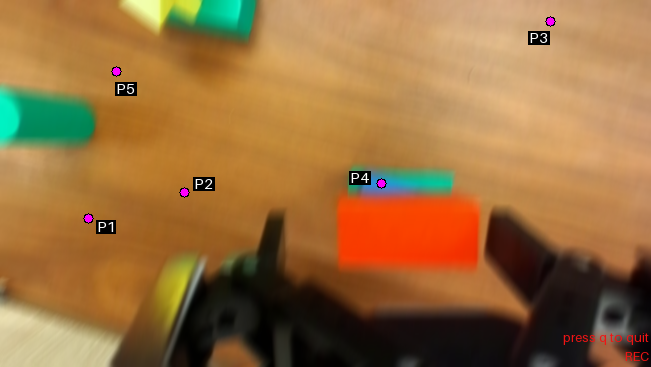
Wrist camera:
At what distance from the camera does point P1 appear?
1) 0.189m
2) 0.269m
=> 2)
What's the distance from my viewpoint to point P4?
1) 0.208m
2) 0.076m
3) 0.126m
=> 1)
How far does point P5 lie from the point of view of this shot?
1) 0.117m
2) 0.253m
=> 2)
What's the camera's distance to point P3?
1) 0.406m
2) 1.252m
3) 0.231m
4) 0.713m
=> 3)
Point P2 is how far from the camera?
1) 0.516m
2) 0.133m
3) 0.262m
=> 3)
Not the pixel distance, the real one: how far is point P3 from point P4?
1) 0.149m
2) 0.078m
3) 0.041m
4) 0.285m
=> 1)
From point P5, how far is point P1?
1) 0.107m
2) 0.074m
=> 1)
